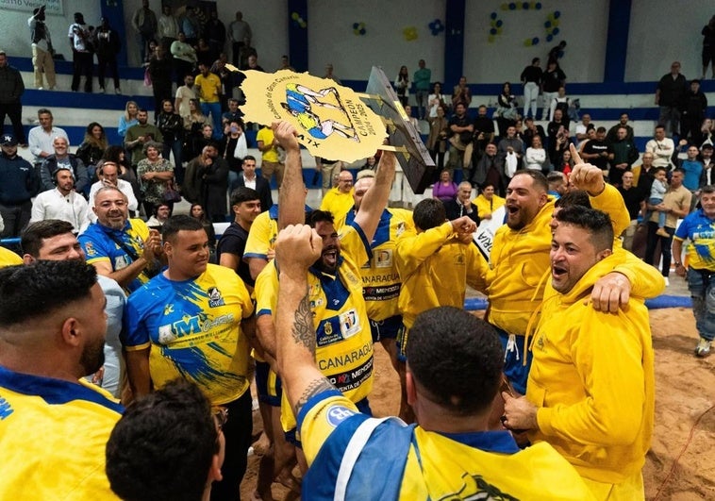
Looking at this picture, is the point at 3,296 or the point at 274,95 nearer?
the point at 3,296

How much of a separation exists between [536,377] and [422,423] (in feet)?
3.72

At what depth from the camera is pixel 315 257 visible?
1.72 metres

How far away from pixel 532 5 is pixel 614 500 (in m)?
18.5

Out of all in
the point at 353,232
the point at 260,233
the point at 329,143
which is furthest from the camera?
the point at 260,233

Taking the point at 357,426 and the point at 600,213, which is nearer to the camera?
the point at 357,426

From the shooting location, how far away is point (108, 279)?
117 inches

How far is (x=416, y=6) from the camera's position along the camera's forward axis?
1753cm

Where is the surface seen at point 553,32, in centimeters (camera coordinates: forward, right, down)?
(1739, 670, -745)

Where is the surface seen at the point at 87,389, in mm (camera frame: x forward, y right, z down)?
(1667, -886, 455)

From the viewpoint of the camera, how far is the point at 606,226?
2.38 metres

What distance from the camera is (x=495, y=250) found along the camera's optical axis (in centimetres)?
388

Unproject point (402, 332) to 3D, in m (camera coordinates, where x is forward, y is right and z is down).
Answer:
(4.53, 0.40, 0.73)

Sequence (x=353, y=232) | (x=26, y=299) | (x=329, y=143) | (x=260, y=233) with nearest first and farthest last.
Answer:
(x=26, y=299) < (x=329, y=143) < (x=353, y=232) < (x=260, y=233)

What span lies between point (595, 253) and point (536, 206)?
52.4 inches

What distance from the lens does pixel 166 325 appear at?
109 inches

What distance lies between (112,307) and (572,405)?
2403 mm

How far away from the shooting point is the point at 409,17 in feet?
57.8

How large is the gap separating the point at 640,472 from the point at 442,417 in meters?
1.50

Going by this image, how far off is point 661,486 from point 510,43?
16734 mm

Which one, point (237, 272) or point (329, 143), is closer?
point (329, 143)

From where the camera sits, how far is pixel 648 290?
2.26m

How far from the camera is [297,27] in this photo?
16.8 metres
